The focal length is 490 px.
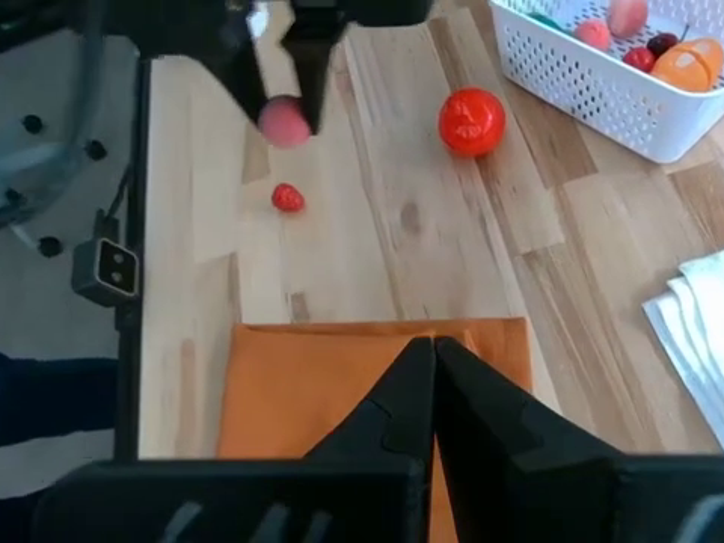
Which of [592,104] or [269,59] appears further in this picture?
[269,59]

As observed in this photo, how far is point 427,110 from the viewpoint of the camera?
447 mm

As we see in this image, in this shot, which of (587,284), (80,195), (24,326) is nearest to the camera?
(587,284)

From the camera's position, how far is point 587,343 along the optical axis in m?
0.327

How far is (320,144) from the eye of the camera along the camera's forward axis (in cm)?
46.6

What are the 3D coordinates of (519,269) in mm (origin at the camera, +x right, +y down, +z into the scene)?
(119, -2, 361)

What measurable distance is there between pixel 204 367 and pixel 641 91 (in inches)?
14.98

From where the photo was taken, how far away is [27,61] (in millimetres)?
2297

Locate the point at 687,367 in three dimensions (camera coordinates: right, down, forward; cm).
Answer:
(20.8, 6.1, 29.9)

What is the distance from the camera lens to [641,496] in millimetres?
34

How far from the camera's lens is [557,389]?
1.050 feet

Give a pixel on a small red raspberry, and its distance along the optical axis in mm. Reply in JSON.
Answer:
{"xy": [288, 198], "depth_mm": 429}

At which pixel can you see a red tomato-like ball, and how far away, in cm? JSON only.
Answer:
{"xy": [471, 122], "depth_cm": 38.3}

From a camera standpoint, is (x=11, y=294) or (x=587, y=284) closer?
(x=587, y=284)

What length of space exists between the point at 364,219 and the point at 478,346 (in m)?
0.147

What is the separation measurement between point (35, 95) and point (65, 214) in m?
0.747

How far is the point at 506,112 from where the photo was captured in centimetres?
42.2

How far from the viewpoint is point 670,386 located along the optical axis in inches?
11.84

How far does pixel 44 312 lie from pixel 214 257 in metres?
1.488
